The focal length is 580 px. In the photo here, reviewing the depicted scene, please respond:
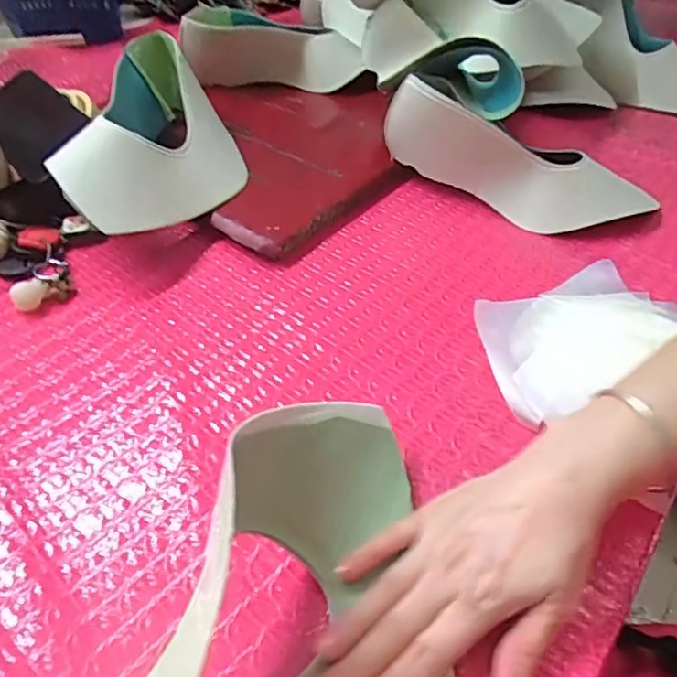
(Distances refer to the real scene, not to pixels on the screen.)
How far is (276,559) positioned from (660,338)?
0.280m

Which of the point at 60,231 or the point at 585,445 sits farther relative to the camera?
the point at 60,231

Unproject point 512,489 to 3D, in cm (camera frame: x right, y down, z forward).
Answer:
(8.6, 7.5, 28.6)

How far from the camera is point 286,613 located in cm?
27.8

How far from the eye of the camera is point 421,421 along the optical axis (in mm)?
361

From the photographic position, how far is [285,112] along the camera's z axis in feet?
2.056

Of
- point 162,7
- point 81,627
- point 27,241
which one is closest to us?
point 81,627

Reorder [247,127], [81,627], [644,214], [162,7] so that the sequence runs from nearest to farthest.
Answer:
[81,627]
[644,214]
[247,127]
[162,7]

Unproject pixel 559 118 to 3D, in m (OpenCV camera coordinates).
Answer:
(0.260, -0.259, 0.683)

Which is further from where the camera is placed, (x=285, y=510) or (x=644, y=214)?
(x=644, y=214)

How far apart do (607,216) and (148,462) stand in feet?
1.468

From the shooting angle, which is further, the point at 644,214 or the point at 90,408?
the point at 644,214

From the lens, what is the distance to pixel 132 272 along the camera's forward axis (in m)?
0.459

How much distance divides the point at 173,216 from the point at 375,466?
26.1 cm

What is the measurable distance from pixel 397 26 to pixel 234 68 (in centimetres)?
18.5

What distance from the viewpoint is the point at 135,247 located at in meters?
0.483

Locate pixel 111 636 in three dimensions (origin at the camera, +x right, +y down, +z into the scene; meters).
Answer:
(-0.105, 0.137, 0.268)

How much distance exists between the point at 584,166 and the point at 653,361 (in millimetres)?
260

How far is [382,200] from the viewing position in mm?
546

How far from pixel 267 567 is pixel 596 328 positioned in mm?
263

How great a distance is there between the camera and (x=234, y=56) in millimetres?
637

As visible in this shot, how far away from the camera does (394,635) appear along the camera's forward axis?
258 millimetres

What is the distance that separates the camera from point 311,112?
63.8cm
